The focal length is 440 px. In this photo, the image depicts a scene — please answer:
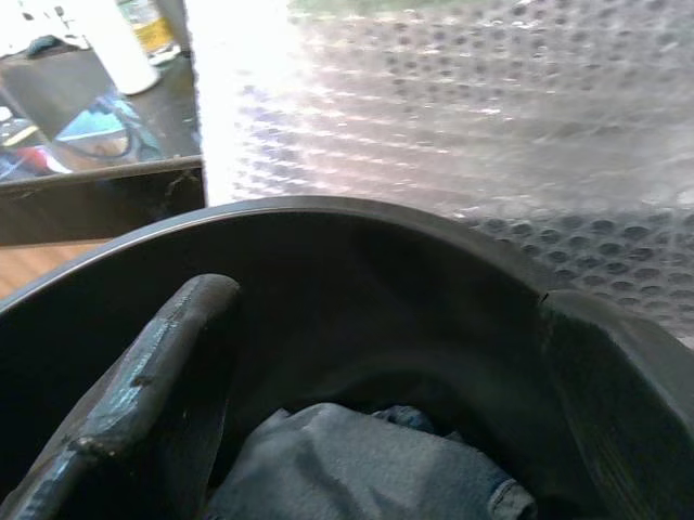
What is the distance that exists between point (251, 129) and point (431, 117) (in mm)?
78

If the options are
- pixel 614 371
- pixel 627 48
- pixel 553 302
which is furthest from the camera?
pixel 627 48

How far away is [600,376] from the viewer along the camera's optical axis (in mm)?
76

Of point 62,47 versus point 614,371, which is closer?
point 614,371

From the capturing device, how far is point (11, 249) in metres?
0.57

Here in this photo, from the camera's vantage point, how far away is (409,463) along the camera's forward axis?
257mm

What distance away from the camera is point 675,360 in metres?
0.07

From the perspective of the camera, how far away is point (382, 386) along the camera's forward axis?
277 millimetres

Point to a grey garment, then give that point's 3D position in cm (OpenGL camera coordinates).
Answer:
(369, 465), at (1.1, -12.5, -26.8)

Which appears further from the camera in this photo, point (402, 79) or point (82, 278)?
point (82, 278)

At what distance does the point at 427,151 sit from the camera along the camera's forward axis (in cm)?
17.4

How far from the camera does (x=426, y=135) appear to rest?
169mm

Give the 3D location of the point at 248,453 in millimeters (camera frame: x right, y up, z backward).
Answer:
(-70, -133, -301)

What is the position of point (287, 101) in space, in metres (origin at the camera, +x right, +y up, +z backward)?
(-0.025, 0.064, -0.173)

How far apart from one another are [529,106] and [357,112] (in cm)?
6.3

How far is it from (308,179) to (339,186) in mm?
15

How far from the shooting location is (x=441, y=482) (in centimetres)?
24.7

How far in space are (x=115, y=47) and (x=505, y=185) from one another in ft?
1.90
